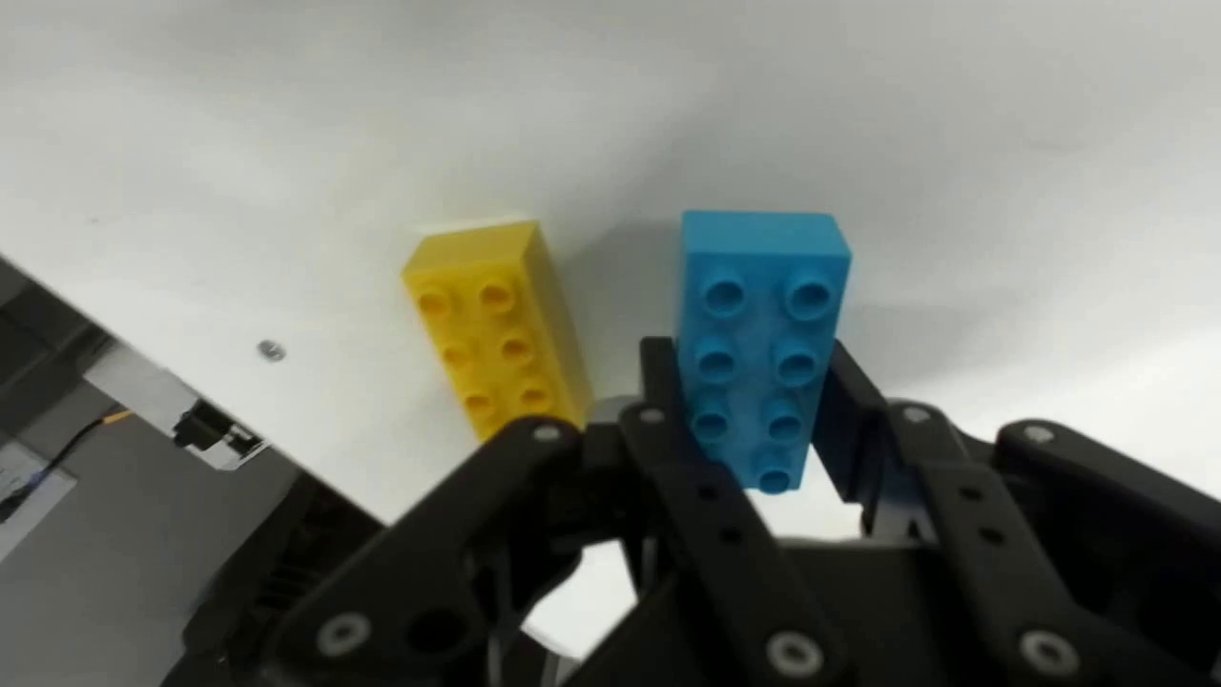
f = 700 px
The blue block near (763, 286) measures 32 mm across.
The estimated depth of the blue block near (763, 286) from the camera is 138 mm.
The object referred to as the blue block near (763, 286) is roughly 63 mm long.
The distance separating the yellow block near (497, 324) and the blue block near (763, 286) is roughly 64 mm.
